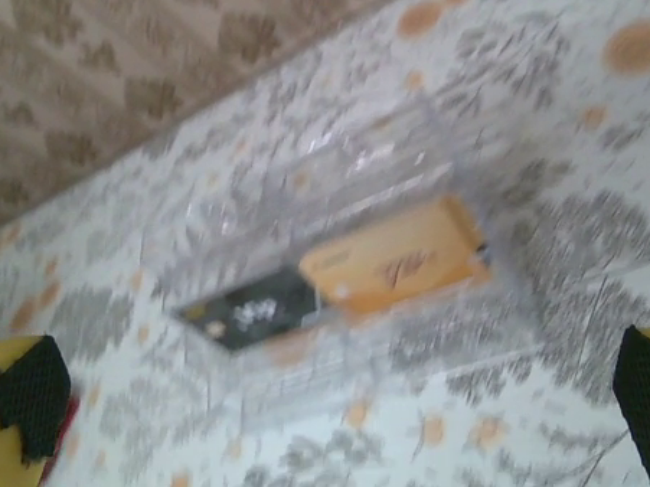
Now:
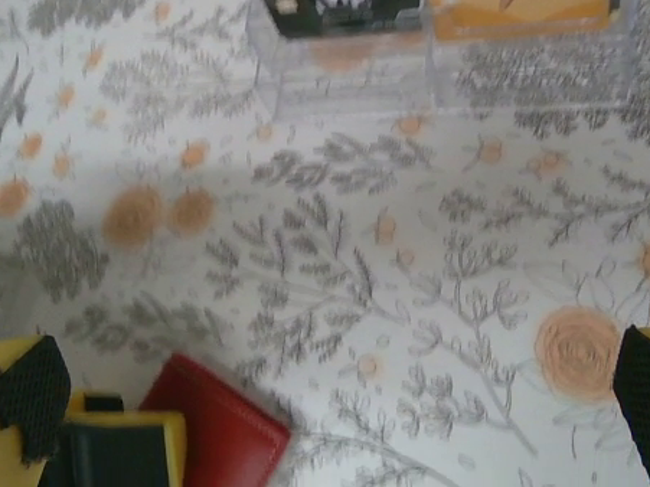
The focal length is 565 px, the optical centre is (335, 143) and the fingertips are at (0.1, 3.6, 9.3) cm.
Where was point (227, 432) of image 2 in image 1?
out of view
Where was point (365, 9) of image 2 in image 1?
[280, 315]
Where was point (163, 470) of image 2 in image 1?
out of view
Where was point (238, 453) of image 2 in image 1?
out of view
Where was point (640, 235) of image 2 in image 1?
out of view
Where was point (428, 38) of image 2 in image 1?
[343, 328]
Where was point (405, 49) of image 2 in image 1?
[338, 332]
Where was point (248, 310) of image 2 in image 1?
out of view
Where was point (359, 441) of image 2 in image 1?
out of view
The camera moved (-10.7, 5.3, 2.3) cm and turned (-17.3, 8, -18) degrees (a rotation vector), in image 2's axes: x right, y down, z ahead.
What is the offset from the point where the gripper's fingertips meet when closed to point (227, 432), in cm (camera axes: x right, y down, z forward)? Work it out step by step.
Match in image 1: out of view, so can't triangulate
Depth by eye ≈ 25.8 cm
Right of the camera ≈ -5.0 cm
Down from the camera ≈ 13.4 cm
Offset = (right, down, depth) - fingertips = (-5.0, 13.4, 25.8) - (0.1, 3.6, 9.3) = (-5.1, 9.8, 16.5) cm
Would the fingertips close on that exact spot? no
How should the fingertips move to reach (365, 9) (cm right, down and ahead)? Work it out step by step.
Match in image 1: (280, 315)
Lens distortion: small
With the camera's turn undone = (280, 315) rotated by (17.3, -8, 18) degrees = (179, 107)
Disparity in x = 179 - 365 = -186 px
Pixels from centre = 179 - 335 = -156 px
Depth = (focal length · move right - pixels from centre · move ahead) / disparity = (565 · (-10.7) - (-156) · 2.3) / (-186) = (-6045.5 - (-358.8)) / (-186) = -5686.7 / (-186) = 30.6 cm
Right of the camera = (x - centre x) · depth / focal length = (365 - 335) · 30.6 / 565 = 1.6 cm
Down from the camera = (y - centre y) · depth / focal length = (9 - 143) · 30.6 / 565 = -7.3 cm
Offset = (right, down, depth) - fingertips = (1.6, -7.3, 30.6) - (0.1, 3.6, 9.3) = (1.5, -10.9, 21.3) cm
Would the fingertips close on that exact spot? no
